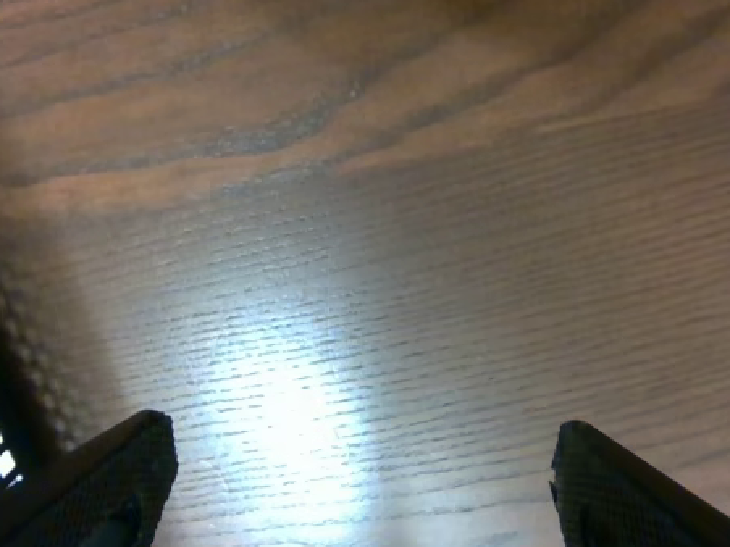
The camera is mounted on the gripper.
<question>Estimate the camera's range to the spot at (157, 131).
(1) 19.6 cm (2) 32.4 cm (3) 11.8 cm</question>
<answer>1</answer>
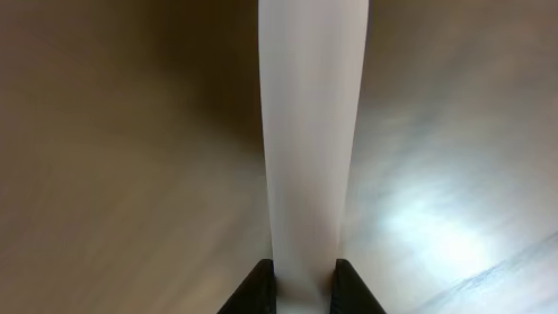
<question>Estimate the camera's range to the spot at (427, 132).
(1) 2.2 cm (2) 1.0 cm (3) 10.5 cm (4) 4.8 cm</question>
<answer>3</answer>
